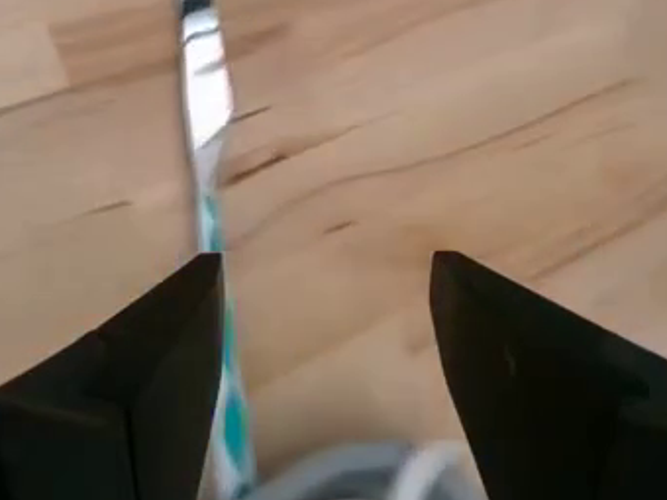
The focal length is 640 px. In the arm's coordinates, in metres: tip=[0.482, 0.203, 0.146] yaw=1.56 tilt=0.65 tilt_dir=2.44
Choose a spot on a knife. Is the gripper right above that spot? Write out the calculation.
Knife: at (205, 106)
Where the gripper would land: (144, 269)
Offset right in the picture ≈ 0.019 m
Offset up in the picture ≈ 0.060 m
Picture right, in the arm's axes = (cos(yaw), sin(yaw)) = (cos(1.56), sin(1.56)) = (0.011, 1.000)
Picture up, in the arm's axes = (-sin(yaw), cos(yaw)) = (-1.000, 0.011)
Move = offset right × picture right + offset up × picture up = 0.019 × (0.011, 1.000) + 0.060 × (-1.000, 0.011) = (-0.060, 0.020) m
Target = tip + move = (0.482, 0.203) + (-0.060, 0.020) = (0.422, 0.223) m
Length of the move = √((-0.060)² + 0.020²) = 0.063 m
Lined up (within 0.02 m)? 0.063 ≥ 0.02, so no
